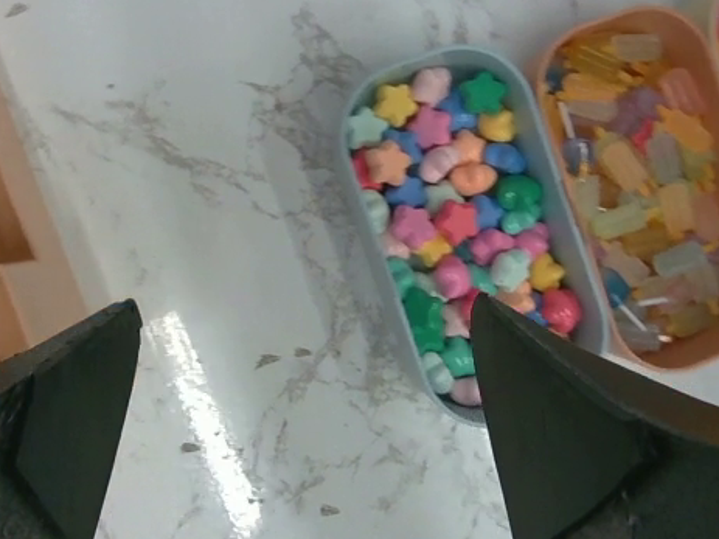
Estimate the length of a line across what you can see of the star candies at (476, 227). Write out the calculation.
Real size: about 8.9 cm
Opposite edges: (387, 259), (542, 204)
Size in pixels = sqrt((542 - 387)^2 + (259 - 204)^2) = 164 px
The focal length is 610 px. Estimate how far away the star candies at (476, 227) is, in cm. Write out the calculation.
Depth = focal length * real size / size in pixels = 610 * 8.9 / 164 = 33.1 cm
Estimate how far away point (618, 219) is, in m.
0.335
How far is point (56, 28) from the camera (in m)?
0.320
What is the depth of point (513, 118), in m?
0.322
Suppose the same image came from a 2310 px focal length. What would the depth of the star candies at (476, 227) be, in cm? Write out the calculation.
Depth = focal length * real size / size in pixels = 2310 * 8.9 / 164 = 125.4 cm
